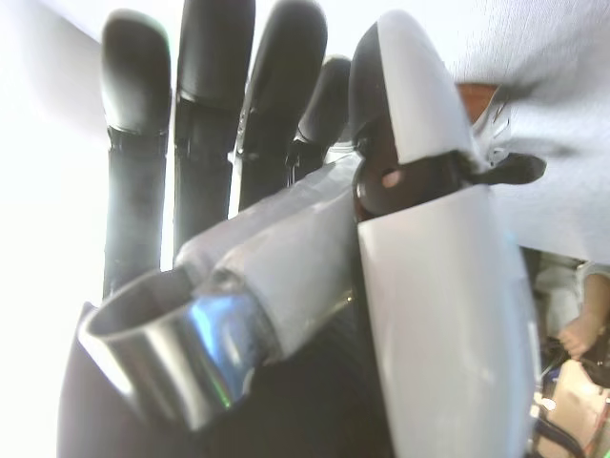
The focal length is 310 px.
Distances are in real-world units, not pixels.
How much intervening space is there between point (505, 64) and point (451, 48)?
0.032m

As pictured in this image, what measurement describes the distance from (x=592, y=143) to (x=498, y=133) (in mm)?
61

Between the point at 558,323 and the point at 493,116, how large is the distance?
107.6 cm

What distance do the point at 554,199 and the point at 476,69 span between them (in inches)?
8.97

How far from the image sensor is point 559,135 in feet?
0.674

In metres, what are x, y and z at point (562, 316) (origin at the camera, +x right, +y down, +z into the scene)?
(0.832, 0.229, 0.947)

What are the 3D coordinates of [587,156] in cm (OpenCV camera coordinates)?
(21.4, -6.8, 21.9)

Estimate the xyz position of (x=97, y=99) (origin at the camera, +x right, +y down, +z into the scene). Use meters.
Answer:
(-0.223, -0.156, 0.312)

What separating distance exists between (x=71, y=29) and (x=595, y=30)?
0.377 meters

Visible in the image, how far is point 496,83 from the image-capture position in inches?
6.99

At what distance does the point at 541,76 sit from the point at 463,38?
52 mm

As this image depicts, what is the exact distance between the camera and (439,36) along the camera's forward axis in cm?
15.8

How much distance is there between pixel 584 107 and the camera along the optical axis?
172mm

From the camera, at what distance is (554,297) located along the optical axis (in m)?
0.965

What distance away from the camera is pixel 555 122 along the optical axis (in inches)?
7.66

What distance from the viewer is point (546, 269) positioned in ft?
3.153

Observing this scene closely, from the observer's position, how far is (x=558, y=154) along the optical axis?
228mm

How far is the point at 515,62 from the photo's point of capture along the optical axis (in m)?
0.158
